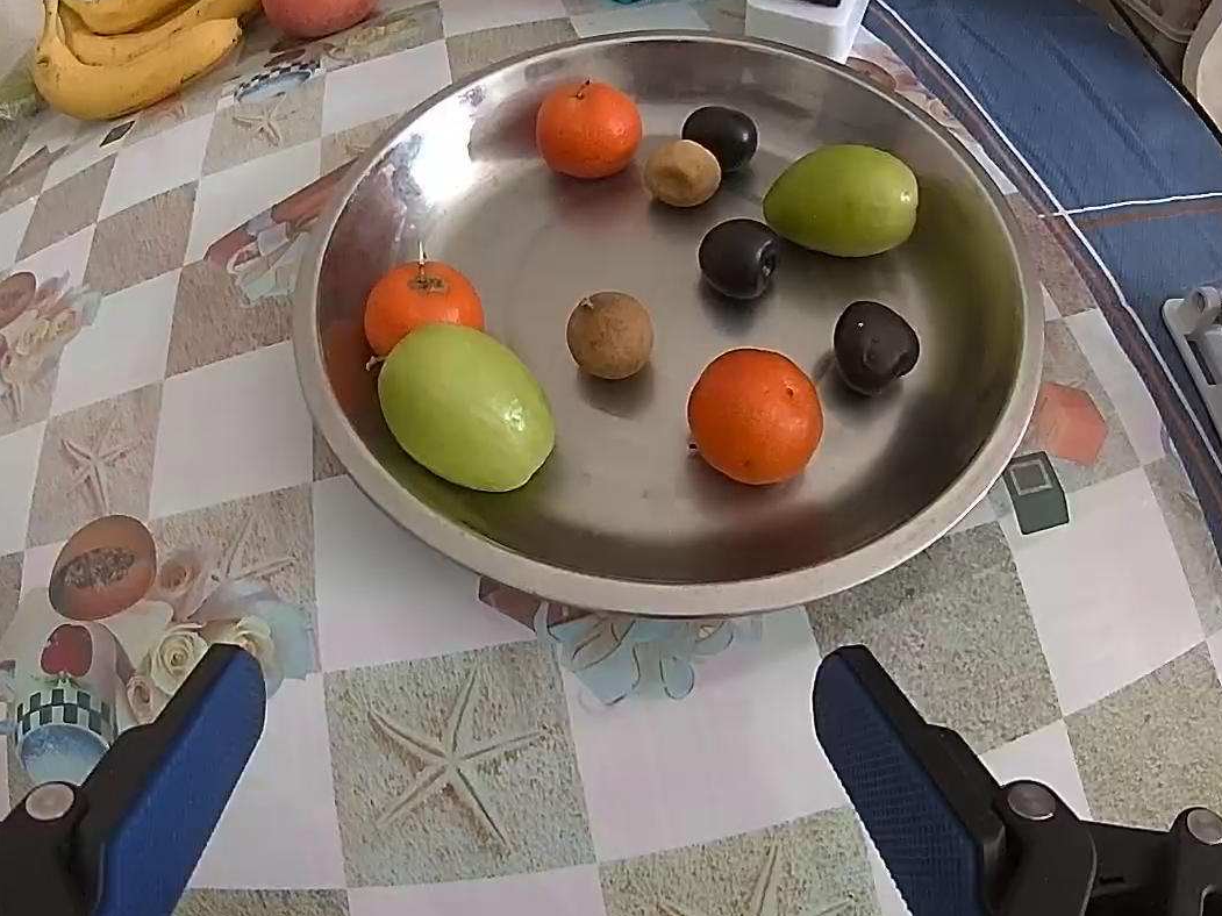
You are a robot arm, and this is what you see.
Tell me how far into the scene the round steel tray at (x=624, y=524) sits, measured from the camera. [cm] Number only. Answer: 19.2
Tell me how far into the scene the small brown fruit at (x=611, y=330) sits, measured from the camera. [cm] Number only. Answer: 19.9
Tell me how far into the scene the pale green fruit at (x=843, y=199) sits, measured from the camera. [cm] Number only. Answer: 20.0
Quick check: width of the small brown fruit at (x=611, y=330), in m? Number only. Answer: 0.025
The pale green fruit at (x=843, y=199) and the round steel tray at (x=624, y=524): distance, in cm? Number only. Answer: 12.3
